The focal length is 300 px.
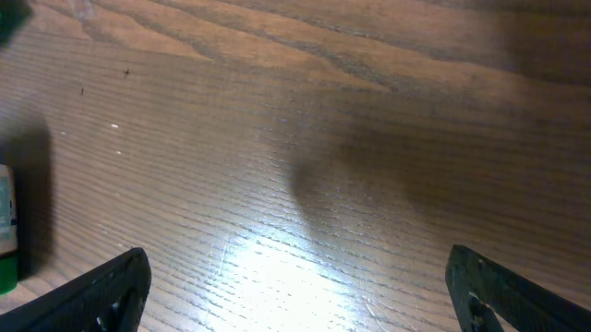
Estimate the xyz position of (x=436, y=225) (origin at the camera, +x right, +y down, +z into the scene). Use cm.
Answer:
(6.8, 2.9, 14.1)

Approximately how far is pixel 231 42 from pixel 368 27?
0.258 feet

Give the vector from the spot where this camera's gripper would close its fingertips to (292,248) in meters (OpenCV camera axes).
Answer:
(0.000, 0.009, 0.064)

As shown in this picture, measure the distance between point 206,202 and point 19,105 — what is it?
0.563 feet

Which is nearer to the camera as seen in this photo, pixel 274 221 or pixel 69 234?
pixel 274 221

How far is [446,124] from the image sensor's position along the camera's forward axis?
0.467 ft

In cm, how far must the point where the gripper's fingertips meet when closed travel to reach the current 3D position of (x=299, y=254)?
6.4

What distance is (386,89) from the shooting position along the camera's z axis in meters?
0.151

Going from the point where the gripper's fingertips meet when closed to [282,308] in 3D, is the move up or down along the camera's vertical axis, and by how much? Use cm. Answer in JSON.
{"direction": "down", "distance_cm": 4.1}

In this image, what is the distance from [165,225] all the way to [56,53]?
0.153 m

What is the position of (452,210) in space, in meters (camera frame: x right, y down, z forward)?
(0.075, 0.022, 0.139)

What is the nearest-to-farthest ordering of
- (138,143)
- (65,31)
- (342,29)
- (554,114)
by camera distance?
(554,114) → (342,29) → (138,143) → (65,31)

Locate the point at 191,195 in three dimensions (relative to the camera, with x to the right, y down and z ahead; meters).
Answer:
(-0.060, 0.018, 0.177)

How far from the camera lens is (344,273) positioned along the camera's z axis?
5.92 inches

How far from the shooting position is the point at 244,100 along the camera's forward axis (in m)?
0.172

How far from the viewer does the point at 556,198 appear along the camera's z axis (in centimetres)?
12.9

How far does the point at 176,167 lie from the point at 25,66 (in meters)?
0.154

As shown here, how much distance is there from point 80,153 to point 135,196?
5.5 cm

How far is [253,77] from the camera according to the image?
17.1 cm

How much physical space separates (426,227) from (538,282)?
50 mm

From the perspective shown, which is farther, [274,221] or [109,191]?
[109,191]

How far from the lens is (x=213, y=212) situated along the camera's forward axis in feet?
0.564

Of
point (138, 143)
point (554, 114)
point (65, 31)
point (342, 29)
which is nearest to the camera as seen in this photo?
point (554, 114)

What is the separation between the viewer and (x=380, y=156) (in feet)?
0.490

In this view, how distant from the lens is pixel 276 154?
6.47 inches

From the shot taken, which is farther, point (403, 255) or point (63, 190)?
point (63, 190)

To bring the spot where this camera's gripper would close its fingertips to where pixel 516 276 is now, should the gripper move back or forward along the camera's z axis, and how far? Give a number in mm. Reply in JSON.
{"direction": "back", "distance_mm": 23}
